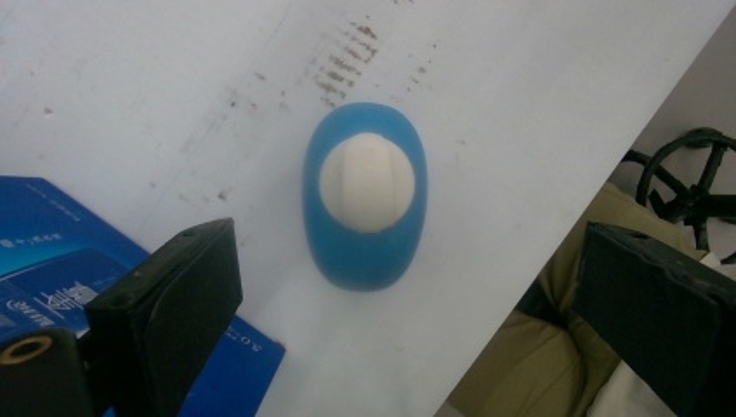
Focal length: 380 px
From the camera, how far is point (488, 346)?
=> 47.5cm.
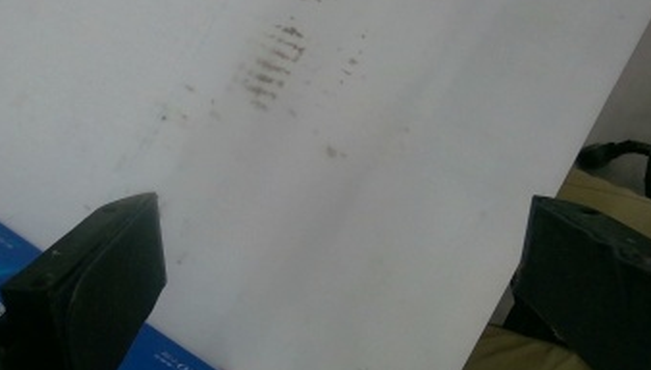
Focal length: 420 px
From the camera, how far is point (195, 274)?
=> 31.5cm.
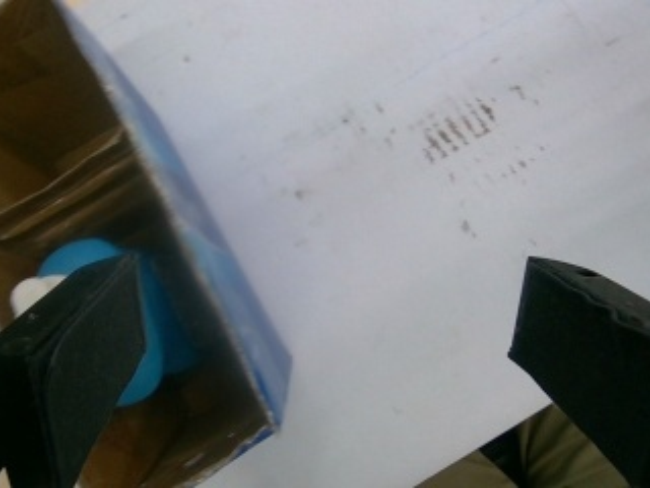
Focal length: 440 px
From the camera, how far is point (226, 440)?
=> 22.5cm.
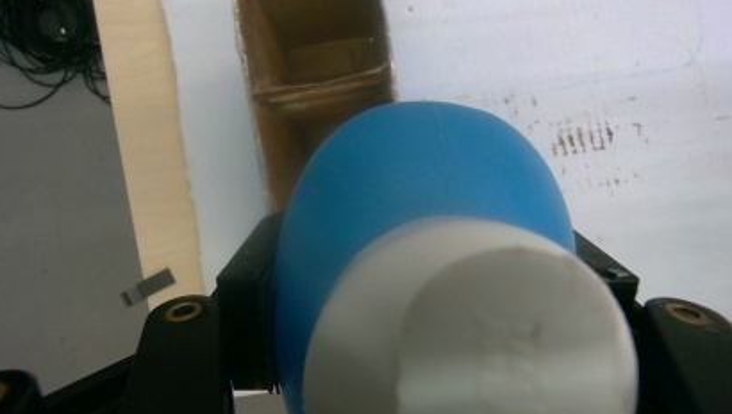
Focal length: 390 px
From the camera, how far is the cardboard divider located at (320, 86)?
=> 30.2cm.
